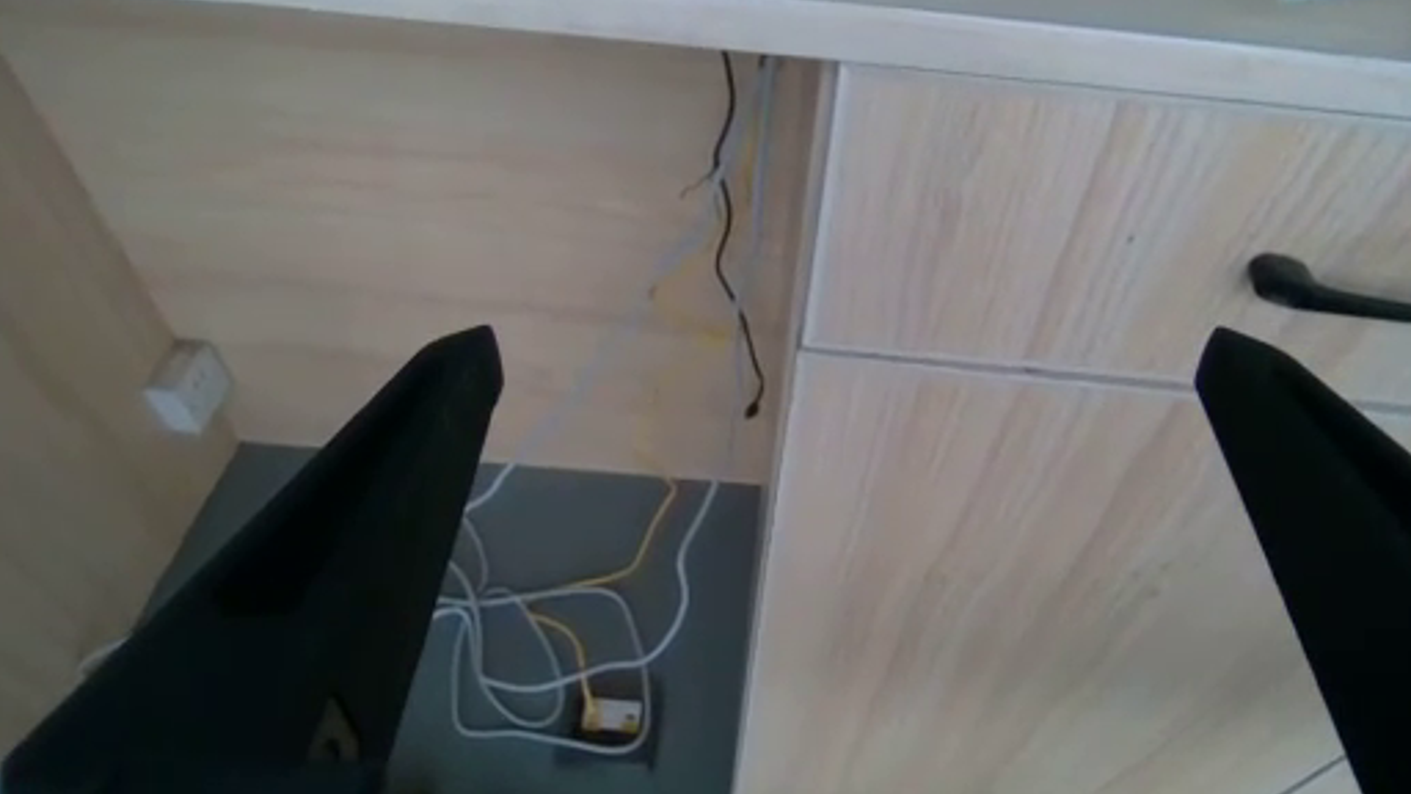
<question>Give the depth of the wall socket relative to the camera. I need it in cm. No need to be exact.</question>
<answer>I'd estimate 110 cm.</answer>
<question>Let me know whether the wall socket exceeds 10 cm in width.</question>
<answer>no</answer>
